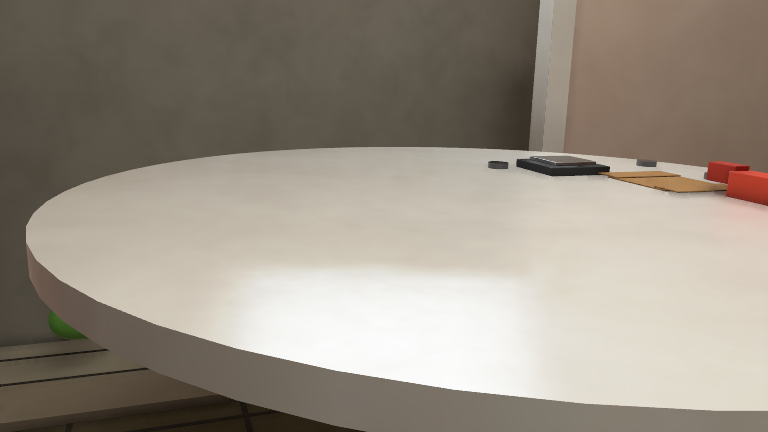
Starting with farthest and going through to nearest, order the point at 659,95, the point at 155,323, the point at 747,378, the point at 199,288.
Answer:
the point at 659,95, the point at 199,288, the point at 155,323, the point at 747,378

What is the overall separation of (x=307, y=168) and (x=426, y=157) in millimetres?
347

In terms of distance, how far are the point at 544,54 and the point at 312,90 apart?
0.81 meters

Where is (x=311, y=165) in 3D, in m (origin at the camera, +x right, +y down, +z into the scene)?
(-0.152, -0.106, 1.333)

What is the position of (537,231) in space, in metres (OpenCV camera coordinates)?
(0.196, 0.020, 0.812)

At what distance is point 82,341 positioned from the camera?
2174mm

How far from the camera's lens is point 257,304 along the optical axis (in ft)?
1.74

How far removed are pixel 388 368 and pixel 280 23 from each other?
1.96 meters

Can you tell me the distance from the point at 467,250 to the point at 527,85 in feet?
6.50

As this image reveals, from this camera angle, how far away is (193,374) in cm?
47.1

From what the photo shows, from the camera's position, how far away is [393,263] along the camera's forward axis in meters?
0.66

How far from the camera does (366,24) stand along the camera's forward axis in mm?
2283

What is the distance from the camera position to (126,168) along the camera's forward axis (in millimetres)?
2122

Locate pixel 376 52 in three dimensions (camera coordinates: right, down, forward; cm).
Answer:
(-2.7, -59.7, 231.7)

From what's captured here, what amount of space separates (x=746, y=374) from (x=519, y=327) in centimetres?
15.6

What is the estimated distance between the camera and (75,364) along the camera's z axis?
2.00m

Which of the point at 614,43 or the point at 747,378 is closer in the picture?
the point at 747,378

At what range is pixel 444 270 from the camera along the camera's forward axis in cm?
63.7

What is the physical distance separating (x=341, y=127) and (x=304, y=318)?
73.97 inches

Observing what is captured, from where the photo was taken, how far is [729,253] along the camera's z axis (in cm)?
73.2

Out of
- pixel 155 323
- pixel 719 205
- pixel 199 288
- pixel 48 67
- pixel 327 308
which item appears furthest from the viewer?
pixel 48 67

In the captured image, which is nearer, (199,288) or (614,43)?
(199,288)

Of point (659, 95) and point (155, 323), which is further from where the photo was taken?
point (659, 95)
